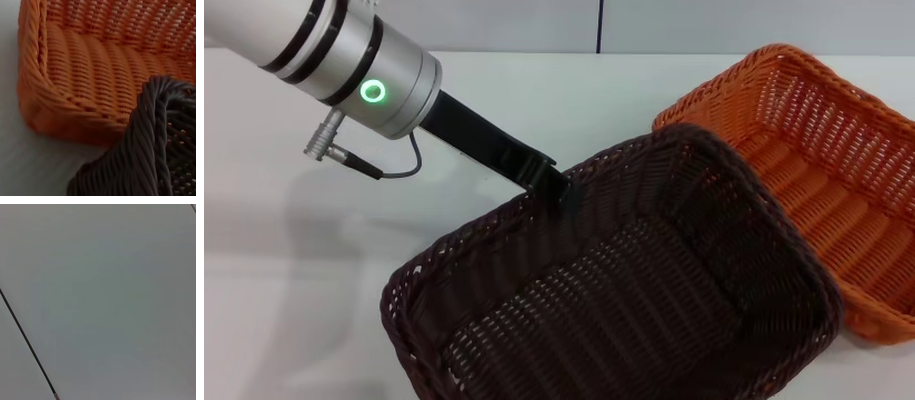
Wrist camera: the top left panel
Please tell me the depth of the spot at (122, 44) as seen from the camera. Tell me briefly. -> 480 millimetres from the camera.
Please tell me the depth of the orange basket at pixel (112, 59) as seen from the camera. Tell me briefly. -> 457 millimetres from the camera.
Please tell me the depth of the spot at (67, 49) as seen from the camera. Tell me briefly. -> 432 millimetres from the camera.
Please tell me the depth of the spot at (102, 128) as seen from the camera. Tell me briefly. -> 303 millimetres from the camera.
